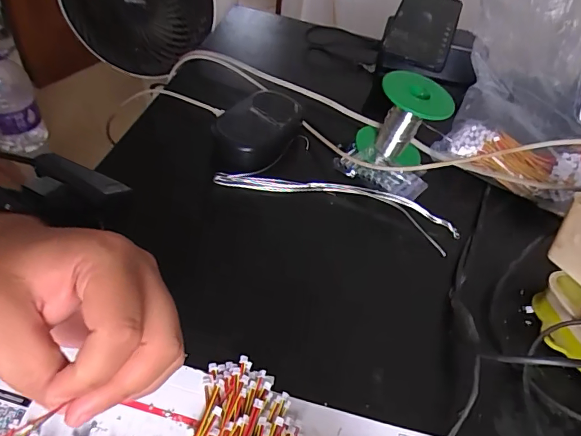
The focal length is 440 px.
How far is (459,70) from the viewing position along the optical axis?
0.536 m

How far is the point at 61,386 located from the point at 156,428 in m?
0.094

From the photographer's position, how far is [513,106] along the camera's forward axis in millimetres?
482

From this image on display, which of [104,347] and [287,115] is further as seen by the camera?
[287,115]

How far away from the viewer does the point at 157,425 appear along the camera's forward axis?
0.262 meters

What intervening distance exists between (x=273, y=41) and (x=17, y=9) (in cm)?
108.9

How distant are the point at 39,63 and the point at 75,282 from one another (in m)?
1.365

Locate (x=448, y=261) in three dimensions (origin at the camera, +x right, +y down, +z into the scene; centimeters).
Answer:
(13.4, 3.7, 37.7)

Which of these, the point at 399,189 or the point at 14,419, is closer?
the point at 14,419

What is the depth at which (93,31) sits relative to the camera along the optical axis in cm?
70.8

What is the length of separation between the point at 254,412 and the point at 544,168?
34.6 cm

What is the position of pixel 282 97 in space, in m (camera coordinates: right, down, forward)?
(-0.008, -0.123, 0.454)

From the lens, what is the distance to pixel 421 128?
0.433 metres

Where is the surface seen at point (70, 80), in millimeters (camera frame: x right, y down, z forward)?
(-666, -416, 1343)

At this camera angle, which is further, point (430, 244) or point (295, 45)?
point (295, 45)

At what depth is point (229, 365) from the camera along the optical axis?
0.288m

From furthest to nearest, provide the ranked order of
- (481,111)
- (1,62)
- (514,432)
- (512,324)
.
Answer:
(1,62) > (481,111) > (512,324) > (514,432)

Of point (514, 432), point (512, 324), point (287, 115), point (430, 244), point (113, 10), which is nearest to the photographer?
point (514, 432)

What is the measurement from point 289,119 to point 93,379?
0.987ft

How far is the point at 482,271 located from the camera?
0.379 meters

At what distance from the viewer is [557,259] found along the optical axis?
0.352m

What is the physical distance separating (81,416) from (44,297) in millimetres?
55

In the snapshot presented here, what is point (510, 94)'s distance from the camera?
0.486 metres
